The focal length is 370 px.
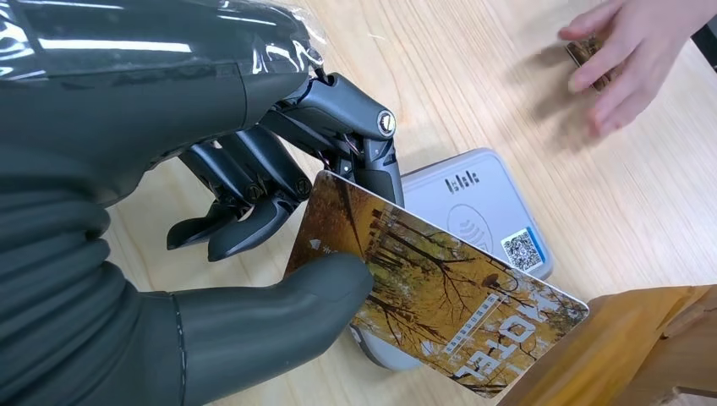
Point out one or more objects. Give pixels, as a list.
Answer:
- flat rectangular card (439, 292)
- card reader (473, 211)

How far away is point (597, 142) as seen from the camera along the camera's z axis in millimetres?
283
